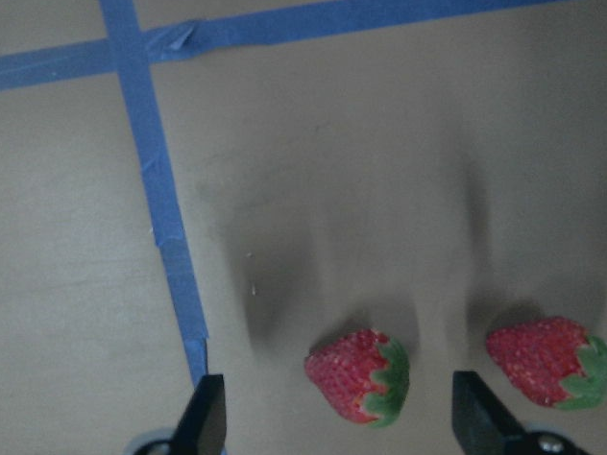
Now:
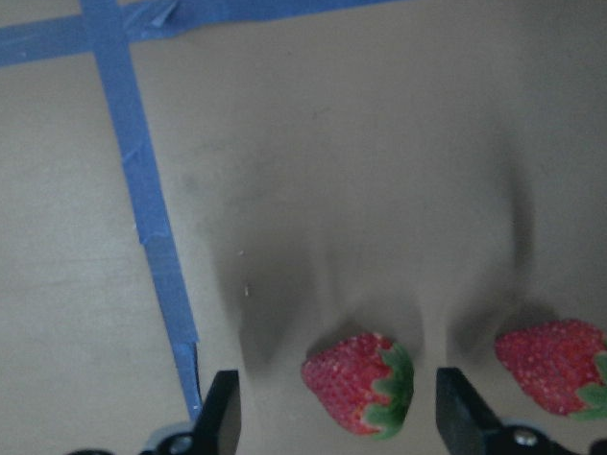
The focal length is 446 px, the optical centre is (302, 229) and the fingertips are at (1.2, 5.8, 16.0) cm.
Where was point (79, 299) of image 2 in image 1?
[98, 298]
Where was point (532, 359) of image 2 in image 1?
[519, 353]
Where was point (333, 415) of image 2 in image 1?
[334, 404]
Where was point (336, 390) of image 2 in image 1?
[337, 381]
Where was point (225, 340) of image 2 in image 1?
[233, 336]
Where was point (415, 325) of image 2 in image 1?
[411, 322]
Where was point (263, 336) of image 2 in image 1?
[269, 333]
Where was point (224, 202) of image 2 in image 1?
[234, 207]
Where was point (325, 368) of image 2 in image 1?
[326, 361]
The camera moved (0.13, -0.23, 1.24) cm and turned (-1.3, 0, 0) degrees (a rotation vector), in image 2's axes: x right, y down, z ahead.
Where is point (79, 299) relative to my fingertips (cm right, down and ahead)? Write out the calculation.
In image 1: (98, 298)
Lens distortion: small
Corrected for the turn = (98, 298) rotated by (1.3, 0, 0) degrees = (99, 288)
Parallax in x = 99 − 79 = 20 px
Pixels from centre = 99 − 302 = -203 px
Depth = (focal length × move right − pixels from centre × move ahead) / parallax = (446 × 0.13 − (-203) × 1.24) / 20 = (57.98 − (-251.72)) / 20 = 309.7 / 20 = 15.5 cm
Right of the camera = (x − centre x) × depth / focal length = (79 − 302) × 15.5 / 446 = -7.8 cm
Down from the camera = (y − centre y) × depth / focal length = (299 − 229) × 15.5 / 446 = 2.4 cm
From the fingertips = (right, down, depth) − fingertips = (-7.8, 2.4, 15.5) − (1.2, 5.8, 16.0) = (-9.0, -3.4, -0.5) cm
Between the fingers? no
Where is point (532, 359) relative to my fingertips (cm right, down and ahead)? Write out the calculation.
In image 1: (519, 353)
Lens distortion: small
Corrected for the turn = (519, 353) rotated by (1.3, 0, 0) degrees = (518, 342)
Parallax in y = 342 − 359 = -17 px
Pixels from centre = 342 − 229 = 113 px
Depth = (focal length × move down − pixels from centre × move ahead) / parallax = (446 × (-0.23) − 113 × 1.24) / (-17) = (-102.58 − 140.12) / (-17) = -242.7 / (-17) = 14.3 cm
Right of the camera = (x − centre x) × depth / focal length = (532 − 302) × 14.3 / 446 = 7.4 cm
Down from the camera = (y − centre y) × depth / focal length = (359 − 229) × 14.3 / 446 = 4.2 cm
From the fingertips = (right, down, depth) − fingertips = (7.4, 4.2, 14.3) − (1.2, 5.8, 16.0) = (6.2, -1.6, -1.7) cm
Between the fingers? no
